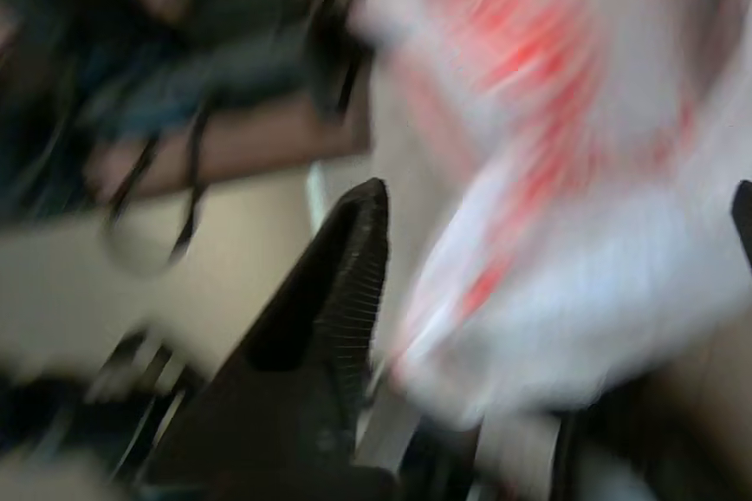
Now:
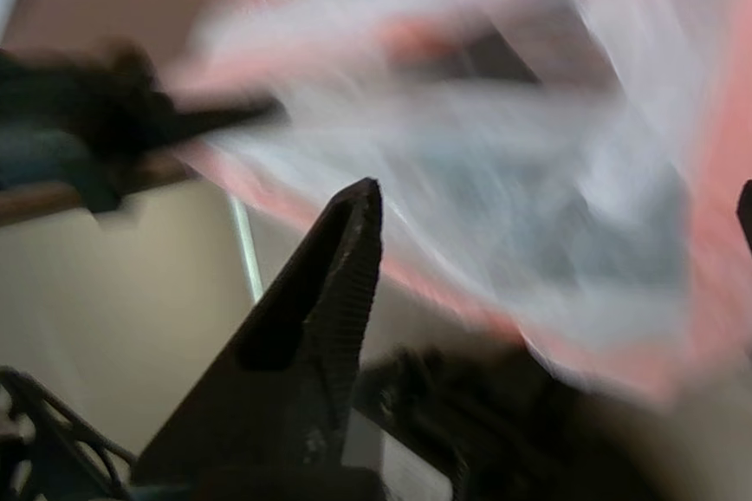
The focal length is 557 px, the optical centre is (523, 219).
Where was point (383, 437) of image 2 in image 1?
hidden
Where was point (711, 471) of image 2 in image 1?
out of view
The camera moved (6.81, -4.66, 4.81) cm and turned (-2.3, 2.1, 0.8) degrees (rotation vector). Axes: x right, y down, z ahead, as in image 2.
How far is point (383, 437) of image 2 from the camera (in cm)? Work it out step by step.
In image 1: hidden, so can't triangulate
Depth ≈ 51.9 cm
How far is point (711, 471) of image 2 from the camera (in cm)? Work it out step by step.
In image 1: out of view, so can't triangulate
Depth ≈ 58.4 cm
